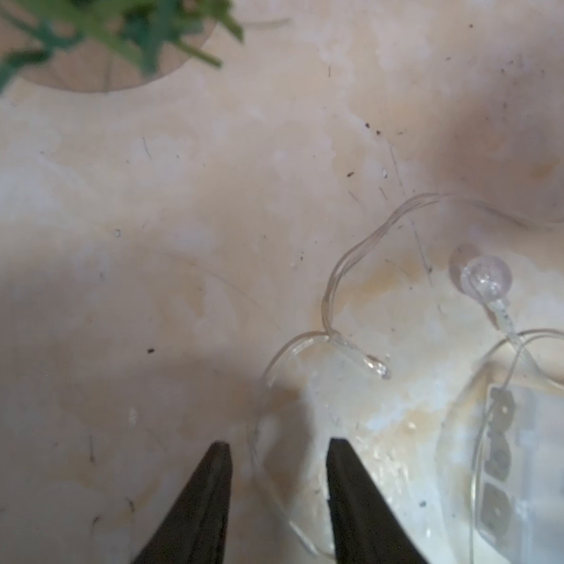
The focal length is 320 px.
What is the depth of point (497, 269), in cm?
13.1
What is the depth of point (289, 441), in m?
0.11
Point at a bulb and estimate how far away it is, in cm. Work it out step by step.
Pixel: (487, 272)
Edges: (465, 266), (507, 291)
Apparent size = √((507 − 465)² + (291 − 266)²) = 49 px
True size ≈ 2.0 cm
Distance = focal length × true size / apparent size = 320 × 2.0 / 49 = 13.1 cm
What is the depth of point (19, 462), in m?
0.10
